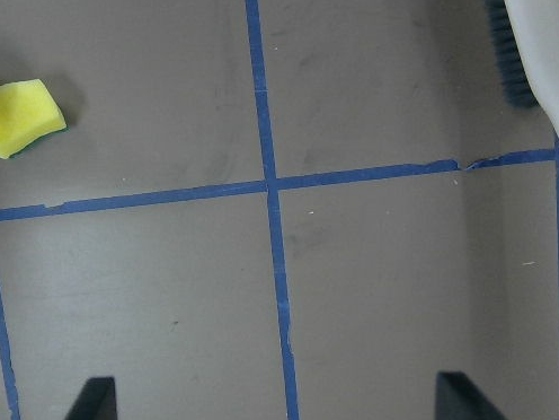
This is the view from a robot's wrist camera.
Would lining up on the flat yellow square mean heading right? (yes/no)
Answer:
no
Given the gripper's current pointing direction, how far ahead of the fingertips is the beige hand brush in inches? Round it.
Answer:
Projected onto the approach axis, the distance from the fingertips to the beige hand brush comes to 8 inches.
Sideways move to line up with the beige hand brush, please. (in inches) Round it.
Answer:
Compared with the fingertips, the beige hand brush sits off to the side by 8 inches to the right.
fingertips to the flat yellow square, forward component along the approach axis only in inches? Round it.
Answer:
Projected onto the approach axis, the distance from the fingertips to the flat yellow square comes to 10 inches.
